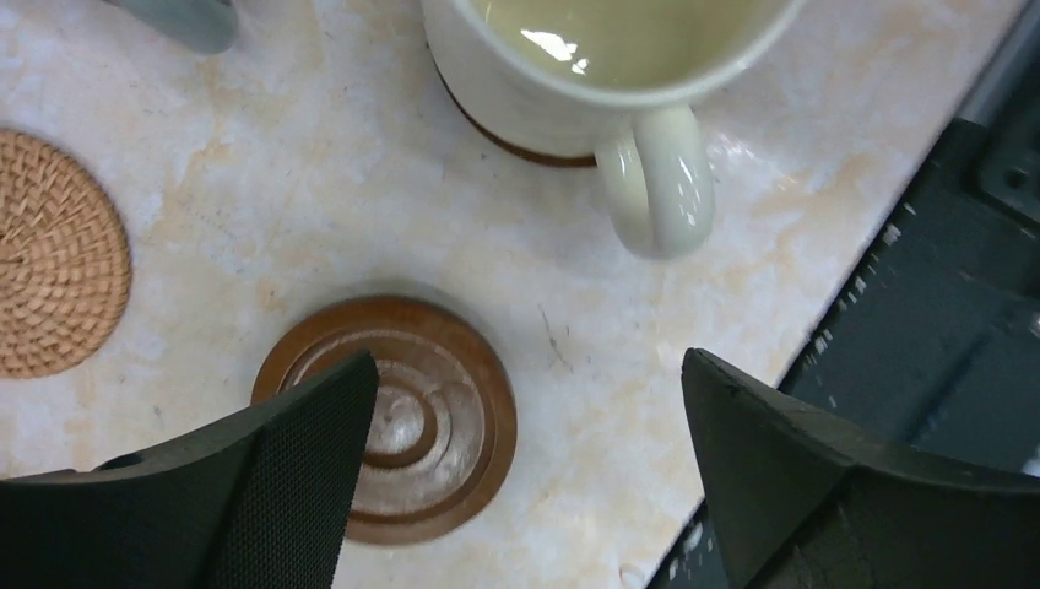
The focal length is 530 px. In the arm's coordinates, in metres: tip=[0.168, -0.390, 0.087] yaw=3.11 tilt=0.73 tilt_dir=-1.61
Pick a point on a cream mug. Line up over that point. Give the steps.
Cream mug: pixel (648, 122)
Where the gripper would land: (526, 316)
Offset right in the image ≈ 0.028 m
Offset up in the image ≈ 0.064 m
Image right, in the arm's axes = (cos(yaw), sin(yaw)) = (cos(3.11), sin(3.11)) = (-1.000, 0.032)
Image up, in the arm's axes = (-sin(yaw), cos(yaw)) = (-0.032, -1.000)
Move = offset right * image right + offset up * image up = 0.028 * (-1.000, 0.032) + 0.064 * (-0.032, -1.000) = (-0.030, -0.063) m
Target = tip + move = (0.168, -0.390) + (-0.030, -0.063) = (0.138, -0.453) m
Length of the move = sqrt((-0.030)^2 + (-0.063)^2) = 0.070 m
Already lined up (within 0.02 m)? 0.070 >= 0.02, so no
